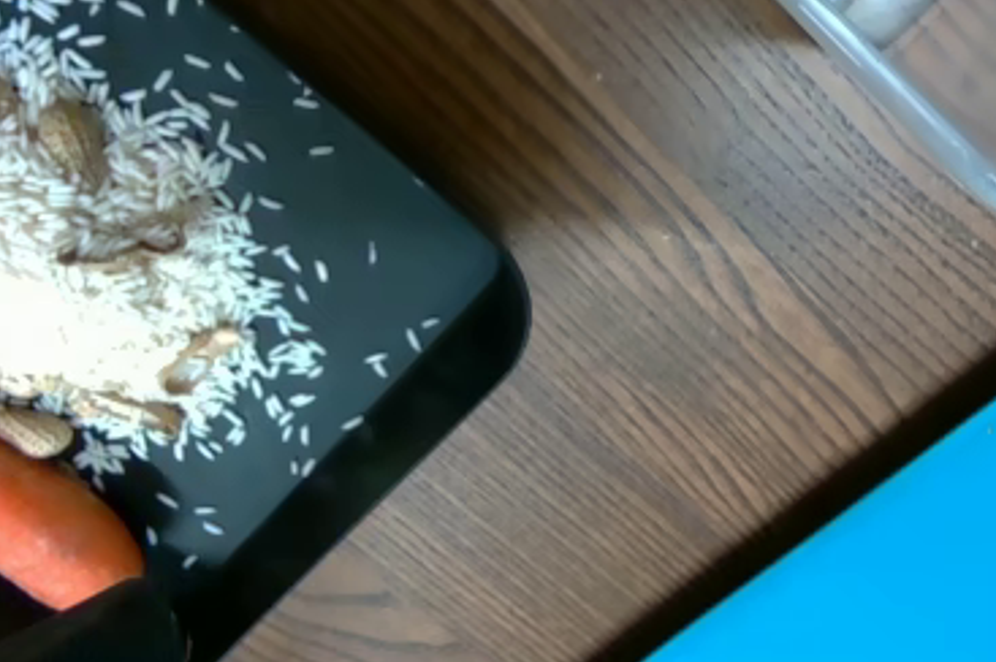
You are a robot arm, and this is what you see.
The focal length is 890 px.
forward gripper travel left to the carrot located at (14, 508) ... 12.1 centimeters
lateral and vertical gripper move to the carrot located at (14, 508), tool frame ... left by 16.0 centimeters, down by 8.1 centimeters
